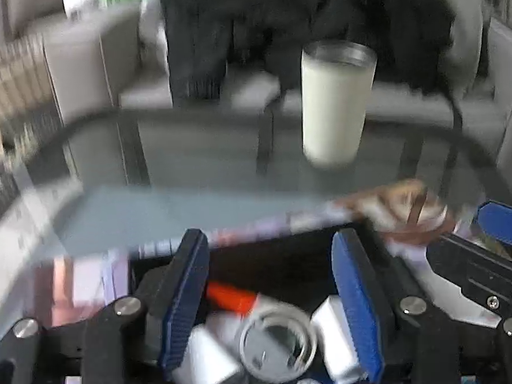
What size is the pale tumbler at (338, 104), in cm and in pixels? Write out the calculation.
Physical size ≈ 15.3 cm
Opposite edges: (338, 41), (338, 166)
Size in pixels = 166 - 41 = 125 px
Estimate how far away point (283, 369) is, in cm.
19.2
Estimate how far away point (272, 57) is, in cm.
86.2
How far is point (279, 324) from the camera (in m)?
0.21
